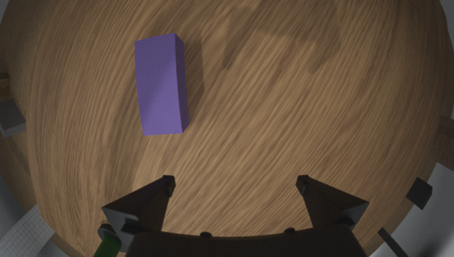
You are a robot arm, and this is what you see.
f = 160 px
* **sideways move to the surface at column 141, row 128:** Left 4.8 inches
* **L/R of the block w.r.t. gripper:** Left
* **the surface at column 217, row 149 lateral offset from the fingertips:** Left 0.8 inches
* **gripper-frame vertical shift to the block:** Up 2.8 inches
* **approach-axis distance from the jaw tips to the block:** 2.2 inches
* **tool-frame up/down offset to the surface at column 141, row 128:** Up 0.5 inches
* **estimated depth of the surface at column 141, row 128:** 7.8 inches
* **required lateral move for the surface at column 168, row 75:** Left
